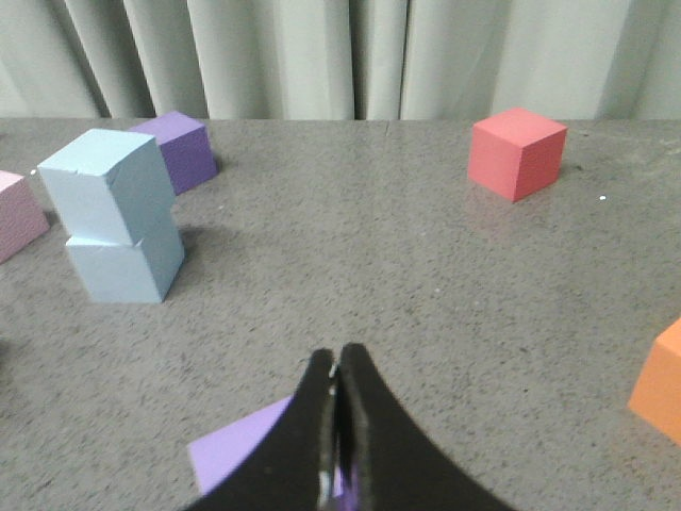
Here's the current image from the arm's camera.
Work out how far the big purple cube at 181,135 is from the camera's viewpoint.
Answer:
About 531 mm
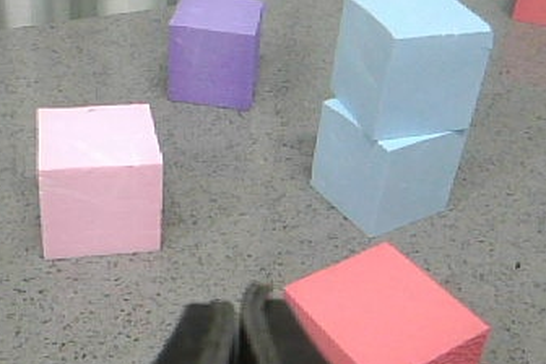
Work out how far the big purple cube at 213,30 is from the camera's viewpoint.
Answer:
About 536 mm
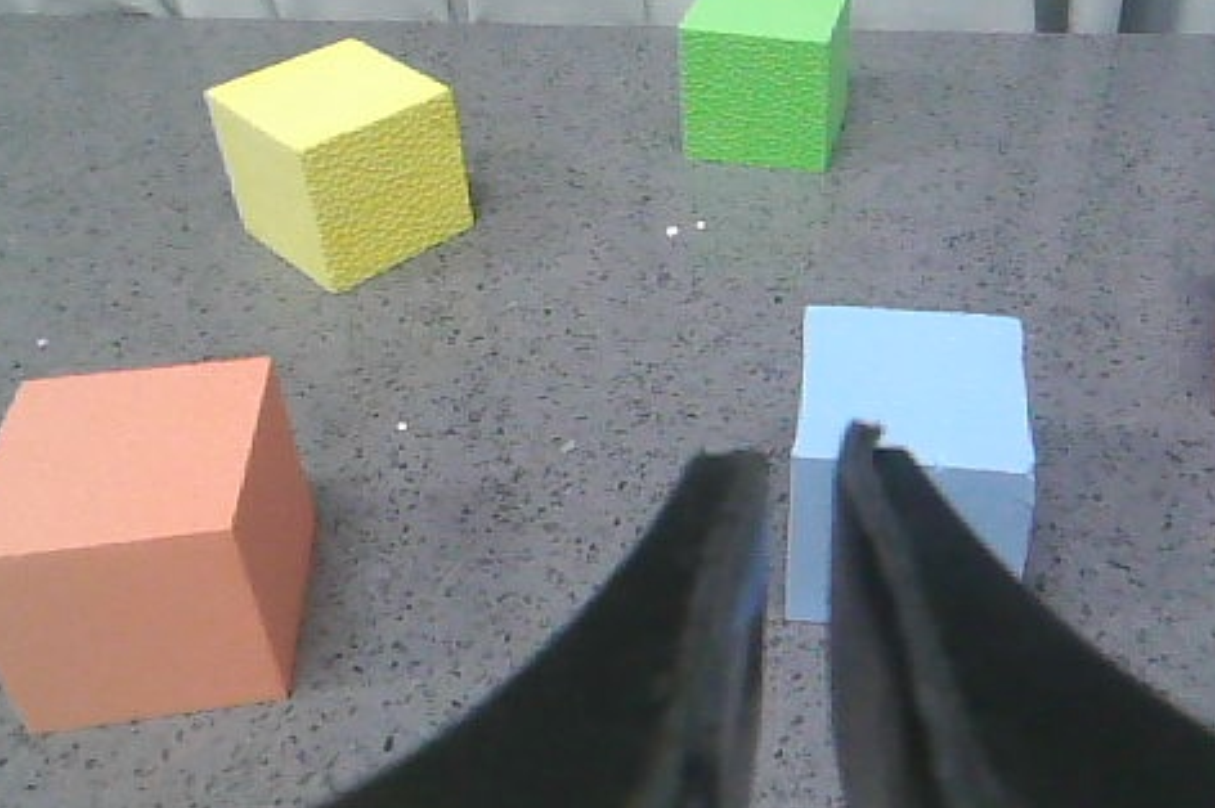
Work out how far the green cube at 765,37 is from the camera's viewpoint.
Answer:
About 491 mm
